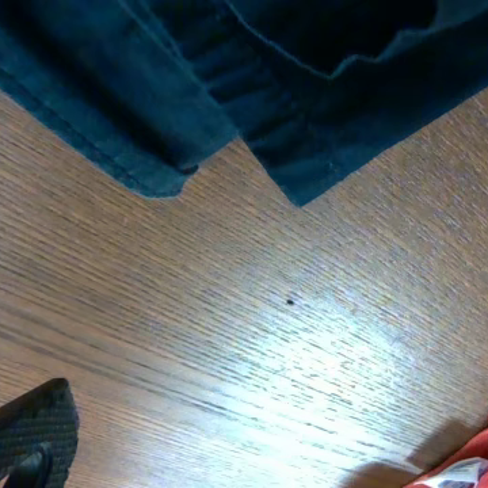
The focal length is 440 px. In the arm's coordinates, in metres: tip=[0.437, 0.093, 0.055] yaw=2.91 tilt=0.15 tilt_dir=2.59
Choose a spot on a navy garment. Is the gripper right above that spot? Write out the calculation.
Navy garment: pixel (153, 79)
Going straight down, the gripper lands at: (263, 254)
Offset right in the picture ≈ -0.024 m
Offset up in the picture ≈ 0.062 m
Picture right, in the arm's axes = (cos(yaw), sin(yaw)) = (cos(2.91), sin(2.91)) = (-0.973, 0.230)
Picture up, in the arm's axes = (-sin(yaw), cos(yaw)) = (-0.230, -0.973)
Move = offset right · picture right + offset up · picture up = -0.024 · (-0.973, 0.230) + 0.062 · (-0.230, -0.973) = (0.009, -0.066) m
New position = tip + move = (0.437, 0.093) + (0.009, -0.066) = (0.446, 0.027) m
Distance to move = √(0.009² + (-0.066)²) = 0.067 m
Lined up (within 0.02 m)? 0.067 ≥ 0.02, so no
